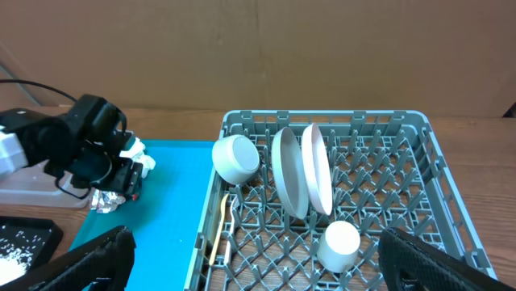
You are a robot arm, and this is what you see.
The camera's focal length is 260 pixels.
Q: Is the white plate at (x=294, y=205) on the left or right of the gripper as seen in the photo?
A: right
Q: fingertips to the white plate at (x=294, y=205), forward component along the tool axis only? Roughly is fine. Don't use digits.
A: three hundred twenty-eight millimetres
